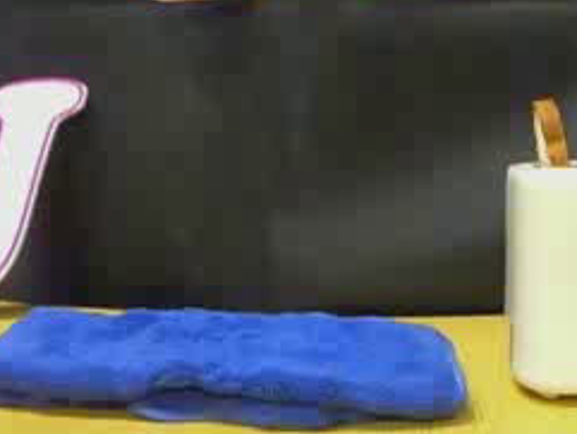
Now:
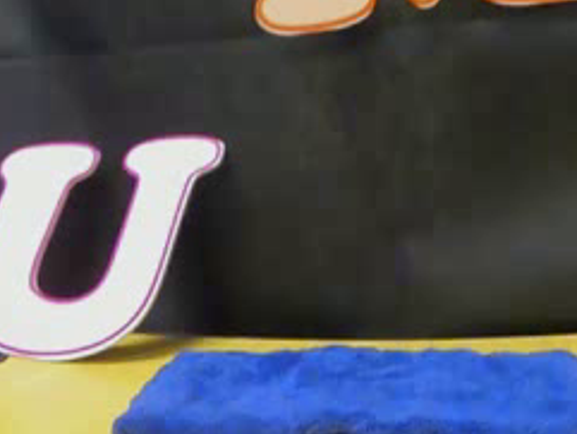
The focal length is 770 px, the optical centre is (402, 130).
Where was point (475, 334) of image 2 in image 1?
[330, 313]
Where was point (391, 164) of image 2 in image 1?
[254, 137]
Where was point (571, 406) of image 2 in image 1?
[426, 367]
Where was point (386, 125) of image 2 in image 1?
[252, 98]
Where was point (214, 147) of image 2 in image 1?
[77, 90]
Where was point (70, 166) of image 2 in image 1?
out of view
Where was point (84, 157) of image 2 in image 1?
out of view
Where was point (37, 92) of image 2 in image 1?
out of view
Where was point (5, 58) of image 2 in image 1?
out of view
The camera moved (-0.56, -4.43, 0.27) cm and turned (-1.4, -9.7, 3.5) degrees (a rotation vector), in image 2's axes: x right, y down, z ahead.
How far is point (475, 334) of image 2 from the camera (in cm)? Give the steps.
Match in image 1: (330, 313)
Lens distortion: too large to triangulate
Depth ≈ 76.3 cm
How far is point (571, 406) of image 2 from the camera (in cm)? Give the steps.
Match in image 1: (426, 367)
Lens distortion: too large to triangulate
Depth ≈ 45.4 cm
